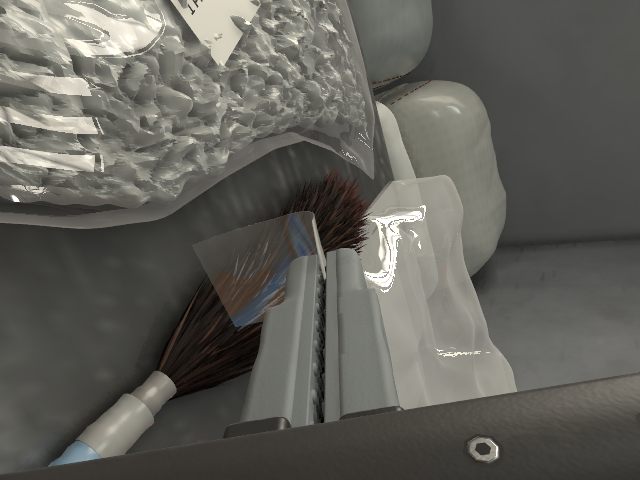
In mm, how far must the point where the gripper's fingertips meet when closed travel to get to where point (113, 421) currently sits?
195

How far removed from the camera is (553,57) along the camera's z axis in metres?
0.916

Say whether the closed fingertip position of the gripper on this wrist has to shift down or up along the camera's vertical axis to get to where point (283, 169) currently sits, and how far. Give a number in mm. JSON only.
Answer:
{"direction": "up", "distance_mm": 87}

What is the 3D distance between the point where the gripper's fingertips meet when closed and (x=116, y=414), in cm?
19.6

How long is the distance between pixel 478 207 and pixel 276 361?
2.816 ft

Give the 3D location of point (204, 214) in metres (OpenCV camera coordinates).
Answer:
(-0.096, -0.021, 0.363)

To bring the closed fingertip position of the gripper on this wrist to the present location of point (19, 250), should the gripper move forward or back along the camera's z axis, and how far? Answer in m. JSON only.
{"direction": "forward", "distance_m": 0.095}

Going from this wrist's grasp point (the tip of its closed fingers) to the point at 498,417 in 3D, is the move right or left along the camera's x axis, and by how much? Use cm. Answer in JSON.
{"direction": "right", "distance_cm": 2.1}

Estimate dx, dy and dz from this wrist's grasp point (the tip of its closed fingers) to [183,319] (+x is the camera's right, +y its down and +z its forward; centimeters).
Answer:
(-10.2, 4.5, 16.5)

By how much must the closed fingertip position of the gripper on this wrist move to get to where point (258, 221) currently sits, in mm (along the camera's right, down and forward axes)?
(-62, -31, 266)

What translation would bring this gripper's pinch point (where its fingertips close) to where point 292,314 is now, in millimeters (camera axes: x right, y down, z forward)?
(-10, 7, -37)

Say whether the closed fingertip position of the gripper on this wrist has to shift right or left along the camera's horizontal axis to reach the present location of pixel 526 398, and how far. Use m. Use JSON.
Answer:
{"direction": "right", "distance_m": 0.025}

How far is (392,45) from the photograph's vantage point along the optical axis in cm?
74.3

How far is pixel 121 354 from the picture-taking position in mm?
293

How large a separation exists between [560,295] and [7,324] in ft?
2.965

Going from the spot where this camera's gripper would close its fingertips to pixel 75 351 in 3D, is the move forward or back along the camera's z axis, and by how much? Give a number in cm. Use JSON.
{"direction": "forward", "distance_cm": 11.6}

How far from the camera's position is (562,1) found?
871mm

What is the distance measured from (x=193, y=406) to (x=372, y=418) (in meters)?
0.313

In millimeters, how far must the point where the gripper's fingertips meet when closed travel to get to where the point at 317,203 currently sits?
298

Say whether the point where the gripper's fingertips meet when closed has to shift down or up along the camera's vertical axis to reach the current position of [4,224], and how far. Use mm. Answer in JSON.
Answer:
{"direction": "up", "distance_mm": 22}
